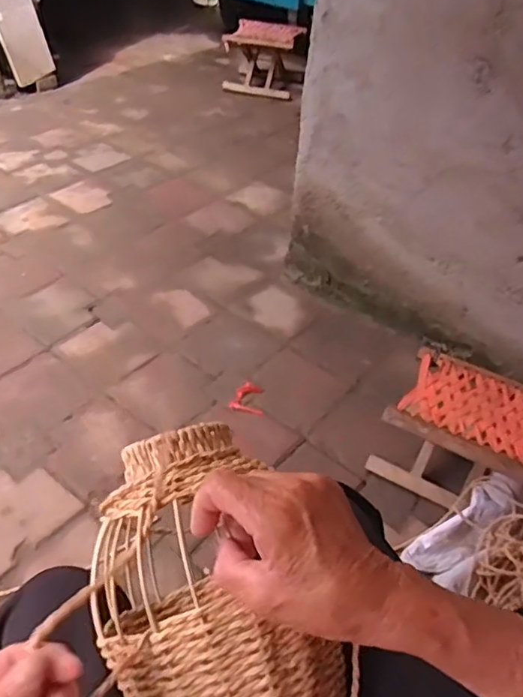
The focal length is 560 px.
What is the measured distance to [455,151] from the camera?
1.16 m

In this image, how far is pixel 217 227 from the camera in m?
1.77

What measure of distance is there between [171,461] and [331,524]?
131 mm

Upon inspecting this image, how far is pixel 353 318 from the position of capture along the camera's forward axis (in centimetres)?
153.4

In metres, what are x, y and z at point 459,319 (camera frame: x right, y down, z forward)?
(0.473, -0.069, 1.349)

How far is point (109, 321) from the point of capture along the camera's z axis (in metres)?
1.44

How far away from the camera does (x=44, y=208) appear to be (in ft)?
5.92

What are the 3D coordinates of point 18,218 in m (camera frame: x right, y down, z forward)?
(-0.753, -0.401, 1.742)

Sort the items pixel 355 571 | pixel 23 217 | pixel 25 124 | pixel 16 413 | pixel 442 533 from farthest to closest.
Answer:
pixel 25 124, pixel 23 217, pixel 16 413, pixel 442 533, pixel 355 571

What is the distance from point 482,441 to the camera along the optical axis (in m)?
1.00

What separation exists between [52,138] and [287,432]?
1.68 meters

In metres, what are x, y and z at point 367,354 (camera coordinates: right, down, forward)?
(0.267, 0.016, 1.421)

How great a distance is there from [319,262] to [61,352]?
0.70 m

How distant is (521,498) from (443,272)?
53.5 centimetres

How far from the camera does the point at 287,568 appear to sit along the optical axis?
29.9cm

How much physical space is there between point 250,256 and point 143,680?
4.720 feet

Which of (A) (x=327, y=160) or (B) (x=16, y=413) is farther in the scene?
(A) (x=327, y=160)

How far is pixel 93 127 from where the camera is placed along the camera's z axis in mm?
2325

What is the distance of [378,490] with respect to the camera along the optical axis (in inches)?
44.83

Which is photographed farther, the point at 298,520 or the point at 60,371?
the point at 60,371

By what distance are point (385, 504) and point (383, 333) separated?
0.51m

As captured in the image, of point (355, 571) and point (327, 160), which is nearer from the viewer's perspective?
point (355, 571)

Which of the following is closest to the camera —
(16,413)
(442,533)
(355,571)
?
(355,571)
